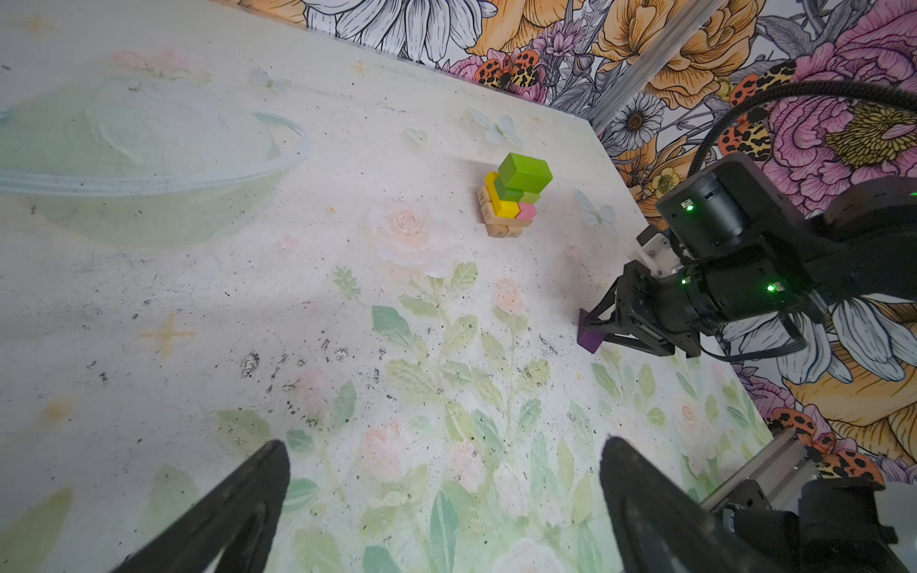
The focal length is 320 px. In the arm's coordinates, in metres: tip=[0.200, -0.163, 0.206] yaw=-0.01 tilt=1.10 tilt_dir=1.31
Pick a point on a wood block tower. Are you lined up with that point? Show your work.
Wood block tower: at (514, 203)
Where the gripper would land if it went straight down: (332, 487)
Gap right in the image ≈ 0.174 m
Gap up in the image ≈ 0.303 m
Image right, in the arm's axes = (cos(yaw), sin(yaw)) = (cos(-0.01), sin(-0.01)) = (1.000, -0.010)
Image up, in the arm's axes = (-sin(yaw), cos(yaw)) = (0.010, 1.000)
Move = gap right × image right + gap up × image up = 0.174 × (1.000, -0.010) + 0.303 × (0.010, 1.000) = (0.177, 0.301) m
Goal = tip + move = (0.200, -0.163) + (0.177, 0.301) = (0.377, 0.138) m
Distance to move = √(0.177² + 0.301²) = 0.349 m
Lined up (within 0.02 m)? 0.349 ≥ 0.02, so no
